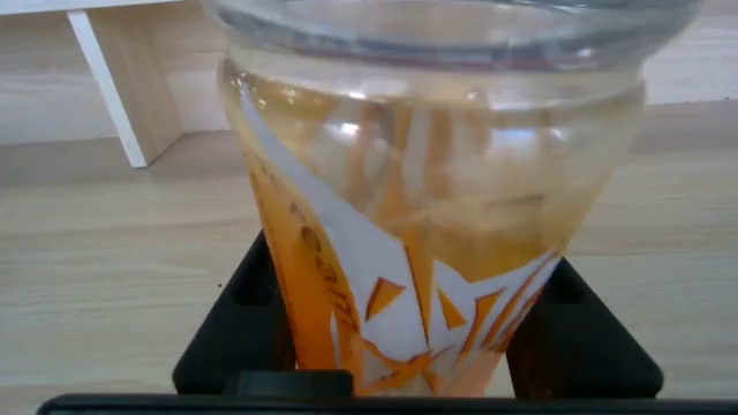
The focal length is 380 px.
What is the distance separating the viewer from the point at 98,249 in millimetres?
279

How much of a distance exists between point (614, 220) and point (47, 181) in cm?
52.2

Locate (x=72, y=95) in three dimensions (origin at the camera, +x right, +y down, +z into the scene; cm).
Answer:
(-37.3, -14.1, 46.6)

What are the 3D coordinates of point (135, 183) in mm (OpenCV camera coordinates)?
(-230, -23, 366)

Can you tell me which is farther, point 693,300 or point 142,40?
point 142,40

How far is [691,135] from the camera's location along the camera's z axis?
35.7 centimetres

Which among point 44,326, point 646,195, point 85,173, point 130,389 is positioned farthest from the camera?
point 85,173

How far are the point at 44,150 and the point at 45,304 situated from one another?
0.35 meters

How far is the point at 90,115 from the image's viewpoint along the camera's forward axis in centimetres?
48.1

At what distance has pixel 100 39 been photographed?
0.36m

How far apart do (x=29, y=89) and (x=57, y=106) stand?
3.3 centimetres

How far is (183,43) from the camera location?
0.42 meters

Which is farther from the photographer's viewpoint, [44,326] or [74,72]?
[74,72]

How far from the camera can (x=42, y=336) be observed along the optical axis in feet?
0.69

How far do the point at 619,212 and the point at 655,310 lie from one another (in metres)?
0.09

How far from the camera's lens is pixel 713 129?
36.4 cm

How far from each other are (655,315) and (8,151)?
0.69 metres

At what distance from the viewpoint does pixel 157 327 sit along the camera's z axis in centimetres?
20.9

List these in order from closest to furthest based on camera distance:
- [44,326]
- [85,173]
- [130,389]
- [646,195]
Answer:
[130,389]
[44,326]
[646,195]
[85,173]

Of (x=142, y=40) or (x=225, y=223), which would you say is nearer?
(x=225, y=223)

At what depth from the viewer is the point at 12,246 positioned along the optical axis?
29.2 cm

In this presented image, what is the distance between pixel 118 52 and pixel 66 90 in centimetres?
15.2

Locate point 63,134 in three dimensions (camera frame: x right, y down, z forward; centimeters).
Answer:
(-40.8, -9.8, 49.8)
